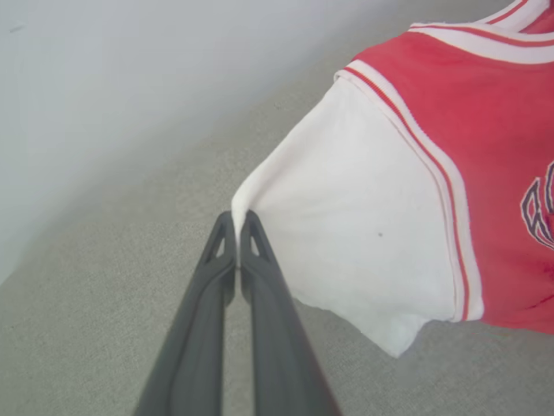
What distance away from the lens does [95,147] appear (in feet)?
1.349

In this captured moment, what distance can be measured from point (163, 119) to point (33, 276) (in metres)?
0.283

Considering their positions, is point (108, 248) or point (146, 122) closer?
point (108, 248)

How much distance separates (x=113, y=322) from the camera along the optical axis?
10.50 inches

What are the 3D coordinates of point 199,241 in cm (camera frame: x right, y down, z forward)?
(-8.1, 3.5, 28.8)

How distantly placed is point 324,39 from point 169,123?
308 millimetres

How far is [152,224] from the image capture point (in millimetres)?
309

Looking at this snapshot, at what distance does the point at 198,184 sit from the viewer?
32.3 centimetres

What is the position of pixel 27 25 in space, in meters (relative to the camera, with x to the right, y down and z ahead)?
(-0.264, -0.195, 0.260)

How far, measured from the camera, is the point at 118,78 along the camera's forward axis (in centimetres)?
35.4

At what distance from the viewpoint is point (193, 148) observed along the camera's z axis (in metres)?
0.353

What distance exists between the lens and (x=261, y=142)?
1.097 ft

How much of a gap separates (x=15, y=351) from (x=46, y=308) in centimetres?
5.4

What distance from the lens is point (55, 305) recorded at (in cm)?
28.6

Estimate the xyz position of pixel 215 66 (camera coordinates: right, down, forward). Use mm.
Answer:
(-95, -218, 422)

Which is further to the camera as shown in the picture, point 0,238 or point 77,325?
point 0,238

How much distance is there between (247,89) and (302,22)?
134 mm

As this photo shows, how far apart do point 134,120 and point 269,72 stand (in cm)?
24.1

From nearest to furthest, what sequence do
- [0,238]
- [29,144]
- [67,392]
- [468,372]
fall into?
[468,372], [67,392], [29,144], [0,238]

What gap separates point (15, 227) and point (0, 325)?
0.719ft

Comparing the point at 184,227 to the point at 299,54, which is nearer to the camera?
the point at 184,227

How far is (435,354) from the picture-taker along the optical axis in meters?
0.224

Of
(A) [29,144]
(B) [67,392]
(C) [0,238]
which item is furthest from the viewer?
(C) [0,238]
